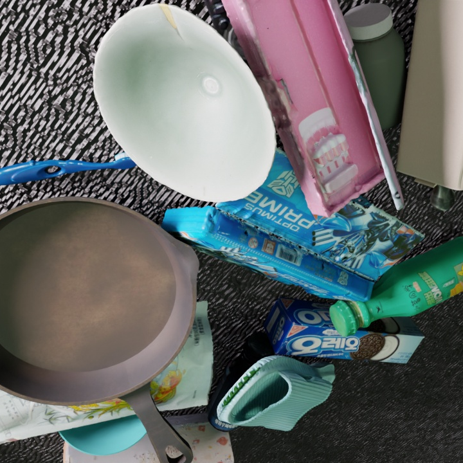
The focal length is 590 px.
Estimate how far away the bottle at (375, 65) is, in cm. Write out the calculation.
Edge pixels: (360, 5), (399, 122)
Physical span ≈ 11.6 cm
Span in pixels = √((399 - 360)² + (122 - 5)²) = 123 px
Distance from the camera = focal length · physical span / span in pixels = 590 · 11.6 / 123 = 55.6 cm
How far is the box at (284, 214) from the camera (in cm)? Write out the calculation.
Edge pixels: (162, 224), (423, 237)
Physical span ≈ 27.7 cm
Span in pixels = √((423 - 162)² + (237 - 224)²) = 261 px
Distance from the camera = focal length · physical span / span in pixels = 590 · 27.7 / 261 = 62.6 cm
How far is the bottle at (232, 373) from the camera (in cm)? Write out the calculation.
Edge pixels: (265, 333), (215, 428)
Physical span ≈ 14.5 cm
Span in pixels = √((265 - 215)² + (428 - 333)²) = 107 px
Distance from the camera = focal length · physical span / span in pixels = 590 · 14.5 / 107 = 80.0 cm
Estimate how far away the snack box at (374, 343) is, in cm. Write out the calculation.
Edge pixels: (264, 323), (420, 344)
Physical span ≈ 21.4 cm
Span in pixels = √((420 - 264)² + (344 - 323)²) = 157 px
Distance from the camera = focal length · physical span / span in pixels = 590 · 21.4 / 157 = 80.4 cm
